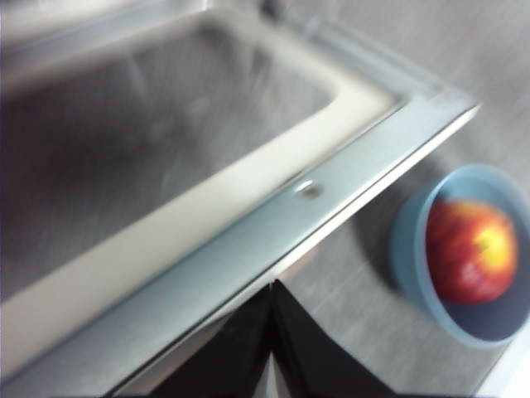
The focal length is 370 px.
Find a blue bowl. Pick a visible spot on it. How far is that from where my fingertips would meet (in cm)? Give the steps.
Where the fingertips would meet: at (274, 289), depth ≈ 12.3 cm
Blue bowl: at (410, 249), depth ≈ 25.6 cm
Forward = object depth - fingertip depth = 25.6 - 12.3 = 13.3 cm
Right of the fingertips ≈ 9.3 cm
Down from the fingertips ≈ 0.5 cm
Total distance = sqrt(forward^2 + right^2 + down^2) = sqrt(13.3^2 + 9.3^2 + 0.5^2) = 16.2 cm
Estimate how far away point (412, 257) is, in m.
0.252
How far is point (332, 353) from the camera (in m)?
0.076
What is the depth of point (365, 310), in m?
0.283
